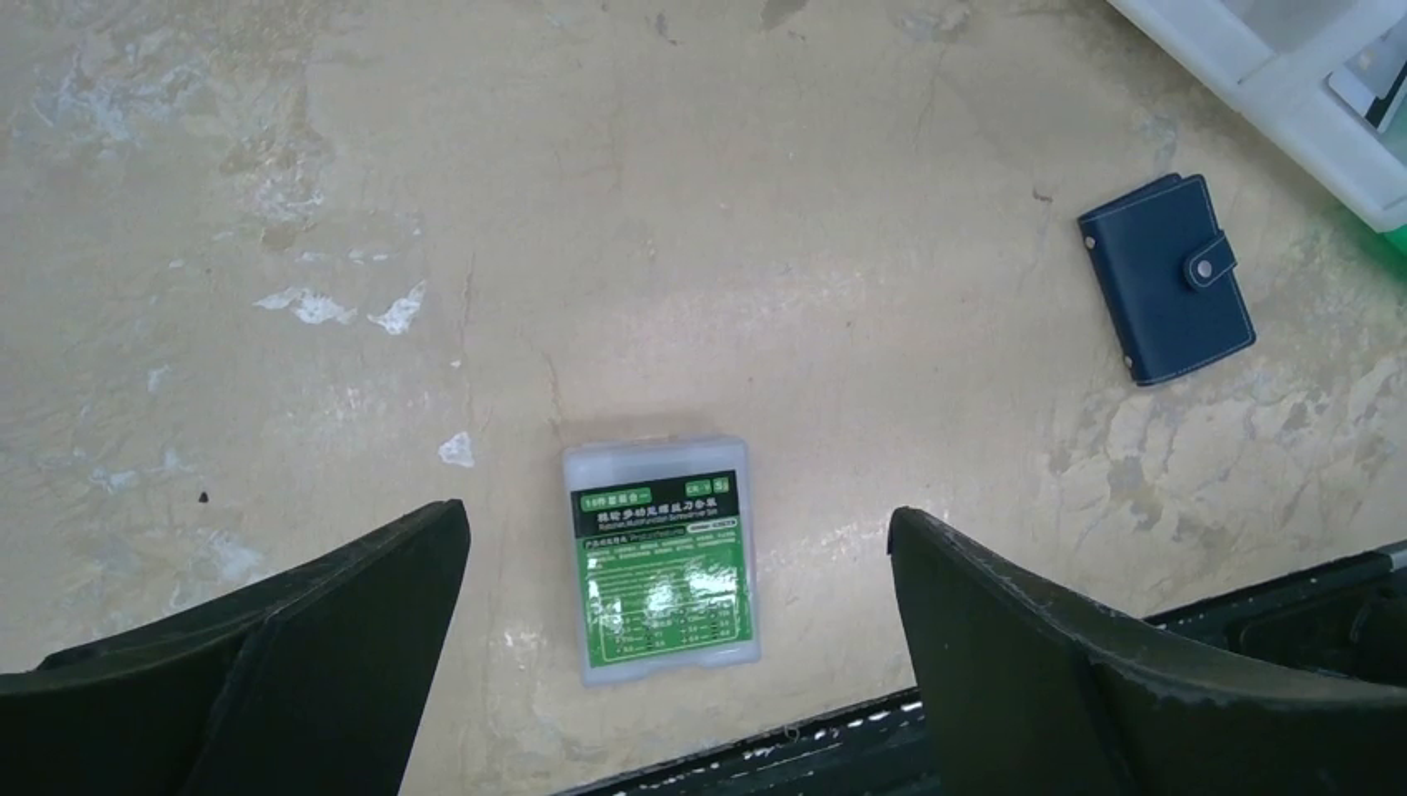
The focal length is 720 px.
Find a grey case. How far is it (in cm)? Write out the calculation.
Location: (661, 556)
Opposite edges: (653, 443), (675, 667)
Size in the image = √((675 − 653)² + (667 − 443)²) = 225 px
Real size ≈ 10.3 cm
Distance = focal length × real size ÷ size in the image = 720 × 10.3 ÷ 225 = 33.0 cm
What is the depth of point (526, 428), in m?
0.349
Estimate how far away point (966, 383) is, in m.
0.394
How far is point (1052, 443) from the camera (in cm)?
40.6
